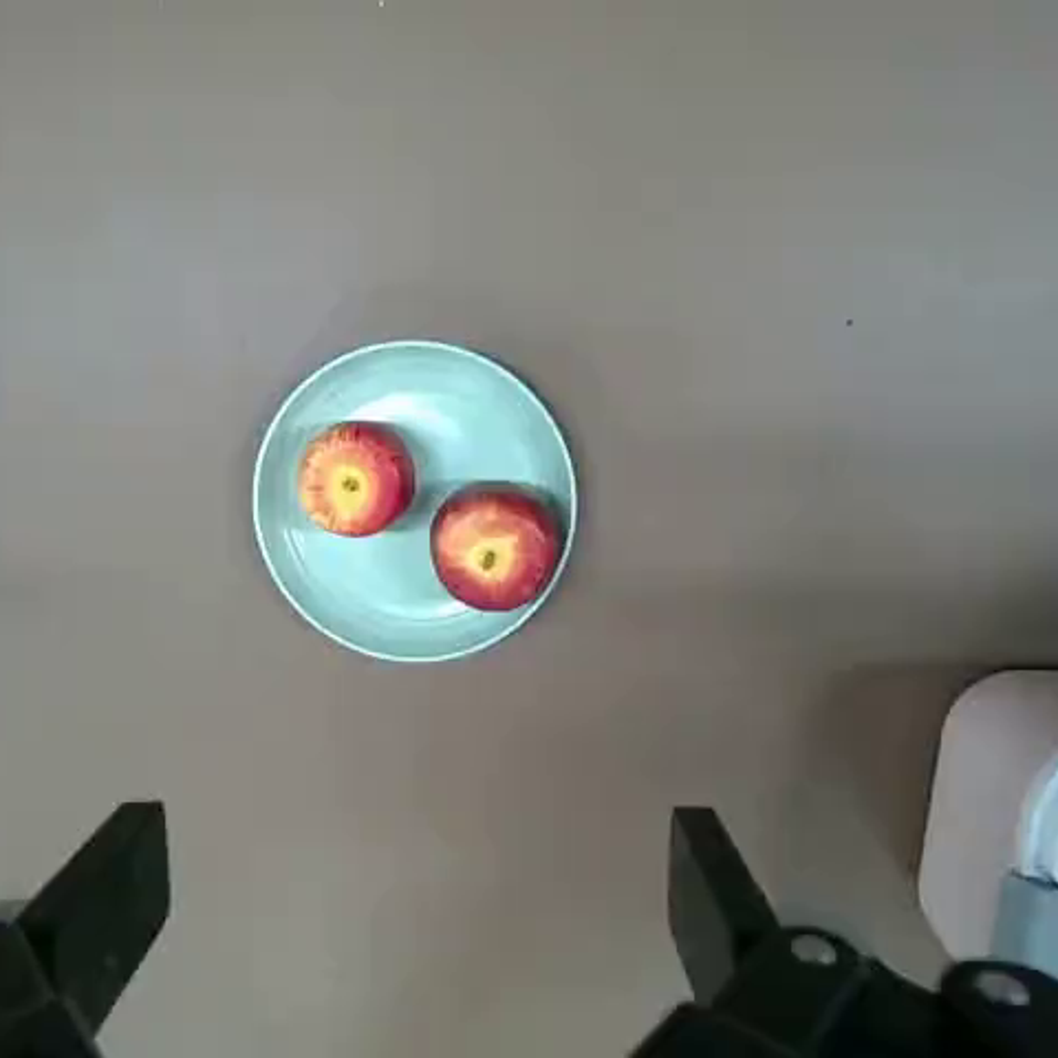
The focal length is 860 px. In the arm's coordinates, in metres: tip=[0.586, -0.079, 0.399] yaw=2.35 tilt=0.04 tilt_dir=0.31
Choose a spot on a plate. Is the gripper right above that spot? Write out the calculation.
Plate: at (415, 616)
Going straight down, the gripper lands at: (475, 535)
Offset right in the image ≈ -0.041 m
Offset up in the image ≈ -0.062 m
Image right, in the arm's axes = (cos(yaw), sin(yaw)) = (cos(2.35), sin(2.35)) = (-0.703, 0.711)
Image up, in the arm's axes = (-sin(yaw), cos(yaw)) = (-0.711, -0.703)
Move = offset right × image right + offset up × image up = -0.041 × (-0.703, 0.711) + (-0.062) × (-0.711, -0.703) = (0.073, 0.014) m
Target = tip + move = (0.586, -0.079) + (0.073, 0.014) = (0.659, -0.065) m
Length of the move = √(0.073² + 0.014²) = 0.074 m
Lined up (within 0.02 m)? 0.074 ≥ 0.02, so no
